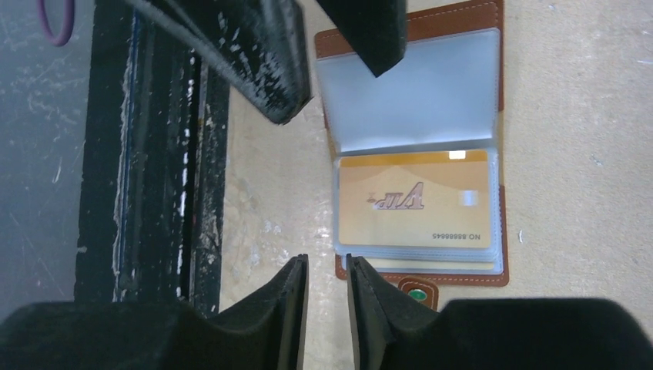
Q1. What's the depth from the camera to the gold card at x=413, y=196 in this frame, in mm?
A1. roughly 195 mm

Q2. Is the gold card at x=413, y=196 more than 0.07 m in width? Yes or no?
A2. no

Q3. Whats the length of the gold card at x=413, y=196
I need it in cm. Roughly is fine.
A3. roughly 9 cm

